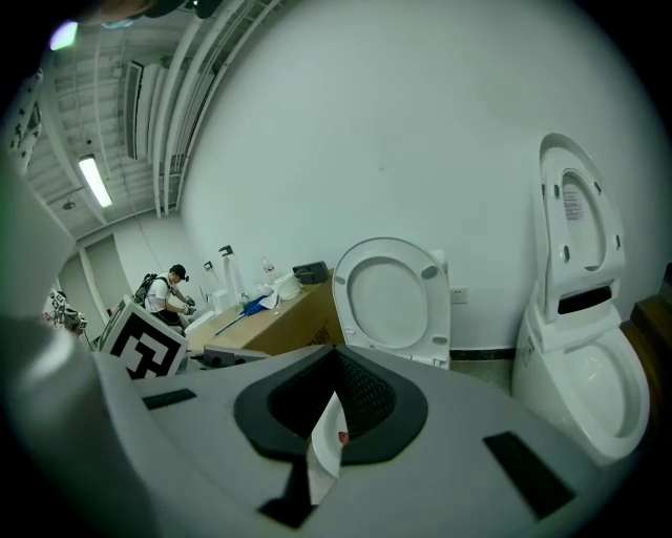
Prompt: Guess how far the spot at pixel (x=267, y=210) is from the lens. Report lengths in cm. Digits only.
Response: 100.1

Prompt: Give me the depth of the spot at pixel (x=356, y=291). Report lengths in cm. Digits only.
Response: 50.6

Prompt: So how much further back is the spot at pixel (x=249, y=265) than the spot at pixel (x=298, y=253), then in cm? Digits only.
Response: 41.0

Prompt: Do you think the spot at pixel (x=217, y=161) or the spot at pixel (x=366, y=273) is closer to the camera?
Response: spot at pixel (x=366, y=273)

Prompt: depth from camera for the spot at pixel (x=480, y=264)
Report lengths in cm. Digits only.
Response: 51.0

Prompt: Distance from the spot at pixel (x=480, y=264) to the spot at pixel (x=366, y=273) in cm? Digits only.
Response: 49.5

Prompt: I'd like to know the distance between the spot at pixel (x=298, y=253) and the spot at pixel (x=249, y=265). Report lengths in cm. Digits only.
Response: 72.5

